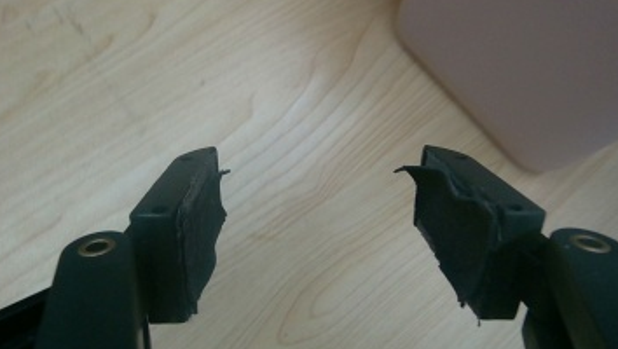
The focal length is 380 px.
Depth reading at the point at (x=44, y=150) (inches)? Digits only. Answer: 8.7
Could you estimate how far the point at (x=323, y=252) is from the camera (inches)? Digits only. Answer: 8.4
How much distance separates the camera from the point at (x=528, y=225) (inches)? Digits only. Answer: 3.0
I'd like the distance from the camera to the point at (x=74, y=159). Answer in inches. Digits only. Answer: 8.7
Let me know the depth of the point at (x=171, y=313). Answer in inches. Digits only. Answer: 3.1
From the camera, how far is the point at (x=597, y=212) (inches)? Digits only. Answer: 9.3
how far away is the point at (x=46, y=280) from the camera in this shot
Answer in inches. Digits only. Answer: 7.7
